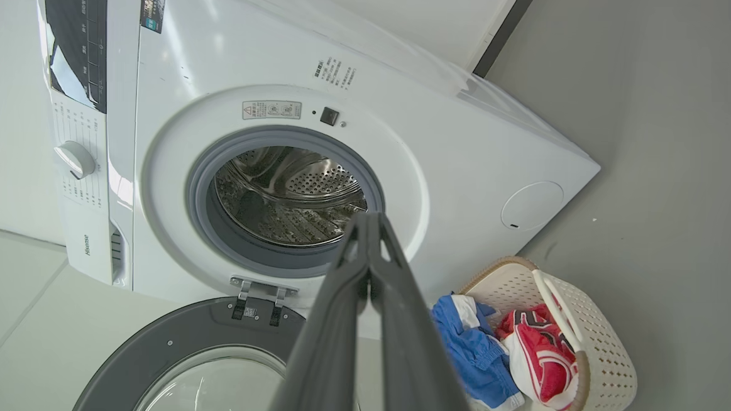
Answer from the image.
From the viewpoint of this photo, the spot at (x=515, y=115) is 21.0in away.
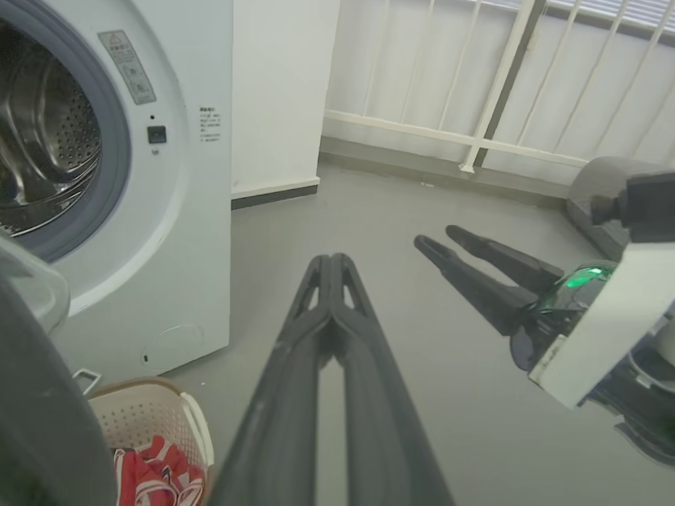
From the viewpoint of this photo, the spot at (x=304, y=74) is 47.1in away.
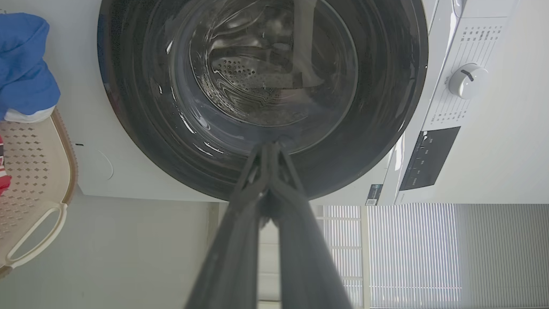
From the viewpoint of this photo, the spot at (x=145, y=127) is 17.7in away.
